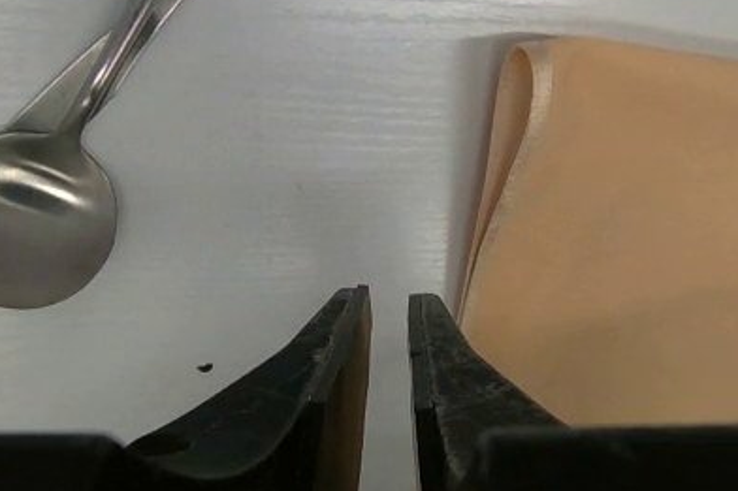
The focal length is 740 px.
The peach-orange cloth napkin @ column 688, row 217: which way does the spoon @ column 23, row 211 have to move to get there, right or left?
right
Moving forward 3 cm, would the gripper's fingertips stop short of the spoon @ column 23, row 211?
yes
The peach-orange cloth napkin @ column 688, row 217 is where the spoon @ column 23, row 211 needs to go. Does it have to move closer to the camera or farther from the camera?
farther
